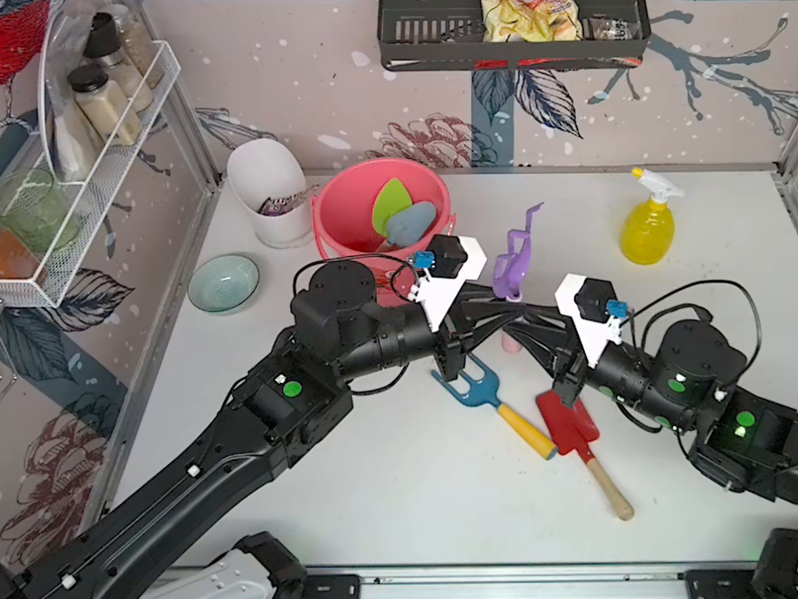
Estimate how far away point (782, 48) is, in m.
1.102
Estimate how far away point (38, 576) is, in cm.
40.8
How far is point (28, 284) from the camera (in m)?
0.631
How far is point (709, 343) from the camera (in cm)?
53.2
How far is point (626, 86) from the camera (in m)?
1.165
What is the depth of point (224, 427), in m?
0.498
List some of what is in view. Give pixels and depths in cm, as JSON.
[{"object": "yellow spray bottle", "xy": [649, 226], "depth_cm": 102.1}, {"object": "small green ceramic bowl", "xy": [216, 282], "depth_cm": 102.9}, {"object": "white paper cup", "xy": [267, 176], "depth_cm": 105.0}]
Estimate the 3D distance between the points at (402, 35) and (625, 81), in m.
0.454
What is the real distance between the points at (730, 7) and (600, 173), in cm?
38.9
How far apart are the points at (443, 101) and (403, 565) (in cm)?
77.9
